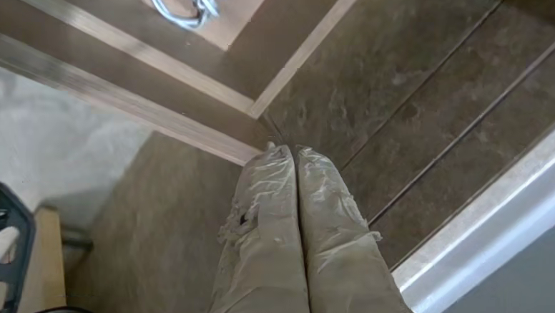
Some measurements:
Query: Depth of pixel 521,57 from the viewer?
Result: 0.465 m.
Query: dist pixel 478,7 to pixel 256,125?
Result: 0.270 m.
Query: What is the distance between the camera and pixel 307,109?
Result: 0.664 m.
Query: For my depth test, please say which of pixel 121,203 and pixel 430,177 is the farther object.
Result: Pixel 121,203.
